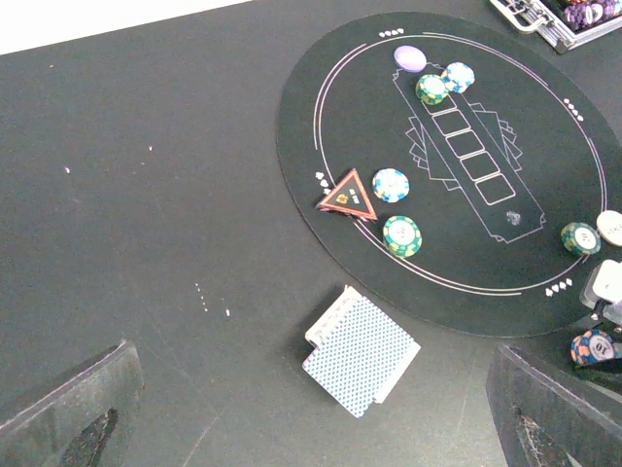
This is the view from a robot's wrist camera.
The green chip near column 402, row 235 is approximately 0.042 meters in width.
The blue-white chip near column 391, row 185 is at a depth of 0.437 meters.
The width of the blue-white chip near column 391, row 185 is 0.042 meters.
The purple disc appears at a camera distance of 0.534 meters.
